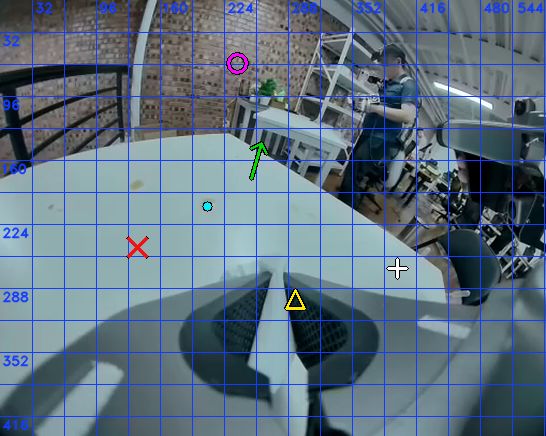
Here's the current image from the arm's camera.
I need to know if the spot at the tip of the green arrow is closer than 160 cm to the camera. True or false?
false

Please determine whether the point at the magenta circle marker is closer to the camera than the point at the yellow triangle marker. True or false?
false

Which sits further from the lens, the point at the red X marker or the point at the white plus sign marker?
the point at the white plus sign marker

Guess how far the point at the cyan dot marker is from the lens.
18.7 cm

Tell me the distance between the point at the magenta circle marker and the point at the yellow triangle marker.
230.2 cm

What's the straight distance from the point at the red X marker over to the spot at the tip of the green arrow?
245.5 cm

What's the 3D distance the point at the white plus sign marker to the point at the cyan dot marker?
26.7 cm

